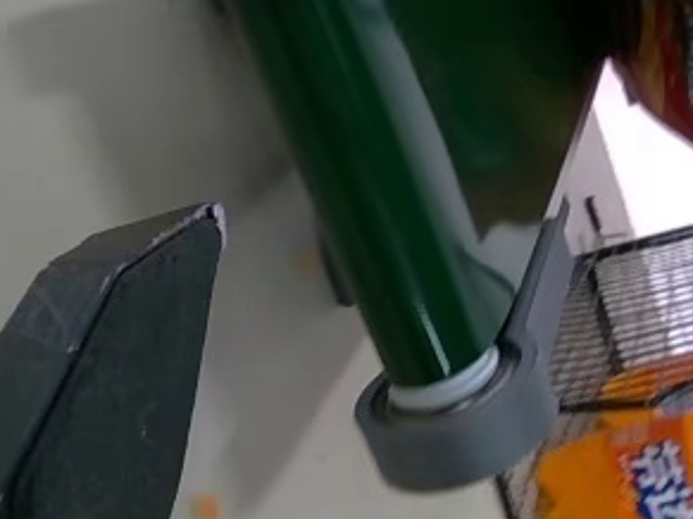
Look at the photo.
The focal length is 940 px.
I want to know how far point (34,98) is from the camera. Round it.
The camera is 19cm from point (34,98).
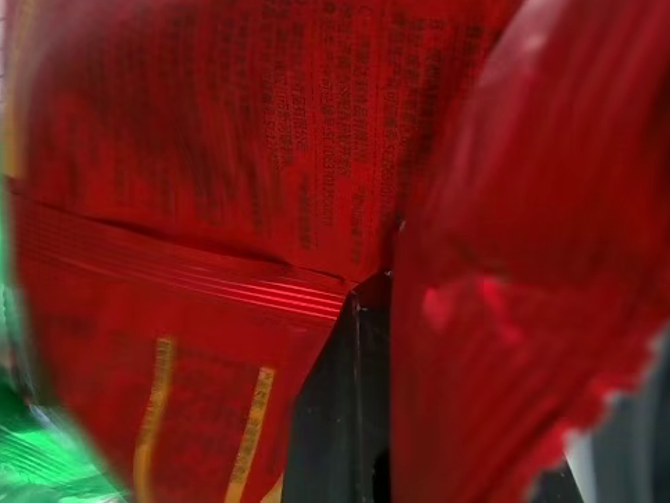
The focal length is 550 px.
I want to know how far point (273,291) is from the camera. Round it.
The camera is 11cm from point (273,291).
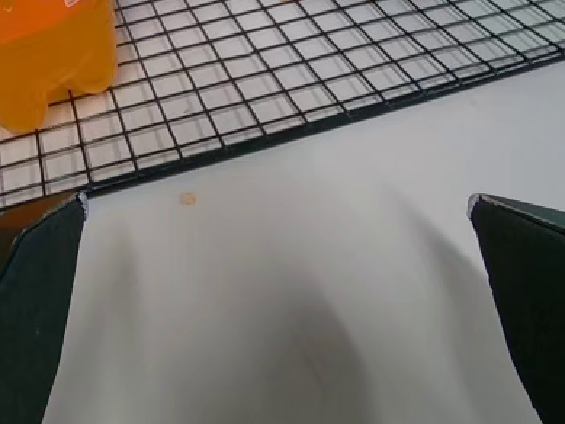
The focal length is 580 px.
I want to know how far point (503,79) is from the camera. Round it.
The camera is 19cm from point (503,79).
